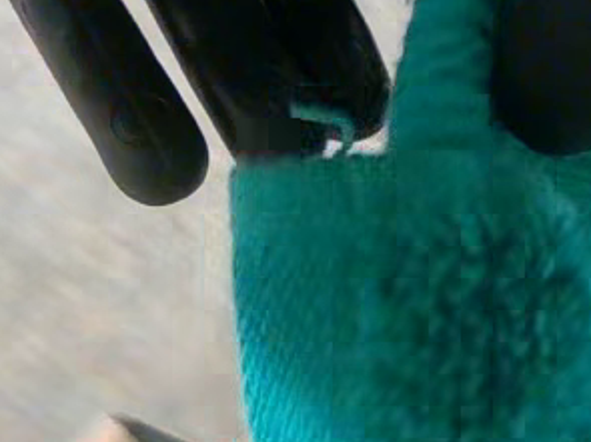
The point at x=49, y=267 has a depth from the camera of 26 in.
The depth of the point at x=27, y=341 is 27 in.
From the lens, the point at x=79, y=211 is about 26 in away.
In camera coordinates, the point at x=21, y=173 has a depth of 26 in.
